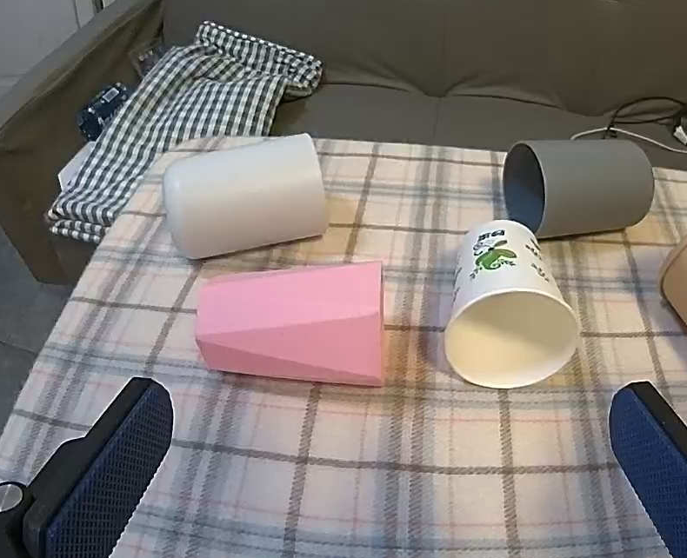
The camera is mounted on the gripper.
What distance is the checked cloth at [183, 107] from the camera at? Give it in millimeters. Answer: About 815 millimeters.
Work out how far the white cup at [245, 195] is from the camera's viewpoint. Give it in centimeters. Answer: About 32.9 centimeters.
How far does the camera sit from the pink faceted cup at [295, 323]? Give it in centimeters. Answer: About 25.8 centimeters.
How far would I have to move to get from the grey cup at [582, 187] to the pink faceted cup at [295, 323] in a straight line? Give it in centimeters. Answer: About 21.5 centimeters.
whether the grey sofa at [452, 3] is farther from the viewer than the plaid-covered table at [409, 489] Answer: Yes.
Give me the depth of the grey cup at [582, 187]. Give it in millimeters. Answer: About 333 millimeters.
